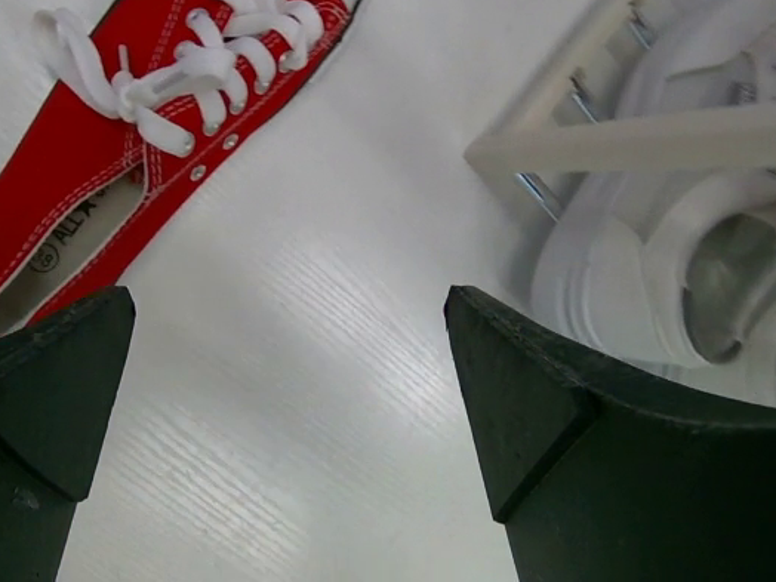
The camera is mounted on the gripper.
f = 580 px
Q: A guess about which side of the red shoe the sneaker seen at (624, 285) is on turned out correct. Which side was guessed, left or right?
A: right
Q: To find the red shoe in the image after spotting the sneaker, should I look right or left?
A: left
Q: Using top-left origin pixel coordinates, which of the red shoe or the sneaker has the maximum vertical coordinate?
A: the sneaker
